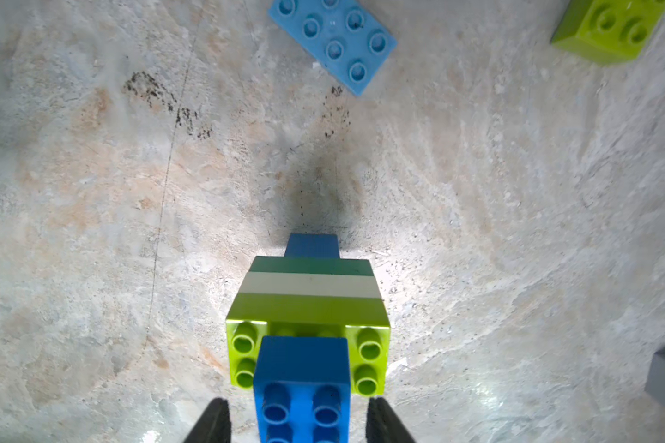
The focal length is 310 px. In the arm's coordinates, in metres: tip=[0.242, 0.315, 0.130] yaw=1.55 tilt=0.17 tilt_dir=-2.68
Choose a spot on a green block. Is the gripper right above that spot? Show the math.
Green block: at (305, 300)
Going straight down, the gripper lands at: (297, 399)
Error right in the image ~ 0.001 m
Error up in the image ~ 0.013 m
Image right, in the arm's axes = (cos(yaw), sin(yaw)) = (cos(1.55), sin(1.55)) = (0.021, 1.000)
Image up, in the arm's axes = (-sin(yaw), cos(yaw)) = (-1.000, 0.021)
Move = error right * image right + error up * image up = 0.001 * (0.021, 1.000) + 0.013 * (-1.000, 0.021) = (-0.013, 0.001) m
New position = tip + move = (0.242, 0.315) + (-0.013, 0.001) = (0.229, 0.316) m
Length of the move = sqrt((-0.013)**2 + 0.001**2) = 0.013 m
Lined up (within 0.02 m)? 0.013 < 0.02, so yes
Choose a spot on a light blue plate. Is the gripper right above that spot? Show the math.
Light blue plate: at (332, 26)
Going straight down, the gripper lands at: (297, 399)
Error right in the image ~ 0.009 m
Error up in the image ~ 0.125 m
Image right, in the arm's axes = (cos(yaw), sin(yaw)) = (cos(1.55), sin(1.55)) = (0.021, 1.000)
Image up, in the arm's axes = (-sin(yaw), cos(yaw)) = (-1.000, 0.021)
Move = error right * image right + error up * image up = 0.009 * (0.021, 1.000) + 0.125 * (-1.000, 0.021) = (-0.125, 0.012) m
New position = tip + move = (0.242, 0.315) + (-0.125, 0.012) = (0.117, 0.327) m
Length of the move = sqrt((-0.125)**2 + 0.012**2) = 0.126 m
Lined up (within 0.02 m)? 0.126 >= 0.02, so no
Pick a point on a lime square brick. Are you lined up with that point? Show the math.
Lime square brick: at (615, 15)
Going straight down, the gripper lands at: (297, 399)
Error right in the image ~ 0.140 m
Error up in the image ~ 0.126 m
Image right, in the arm's axes = (cos(yaw), sin(yaw)) = (cos(1.55), sin(1.55)) = (0.021, 1.000)
Image up, in the arm's axes = (-sin(yaw), cos(yaw)) = (-1.000, 0.021)
Move = error right * image right + error up * image up = 0.140 * (0.021, 1.000) + 0.126 * (-1.000, 0.021) = (-0.123, 0.143) m
New position = tip + move = (0.242, 0.315) + (-0.123, 0.143) = (0.119, 0.458) m
Length of the move = sqrt((-0.123)**2 + 0.143**2) = 0.189 m
Lined up (within 0.02 m)? 0.189 >= 0.02, so no
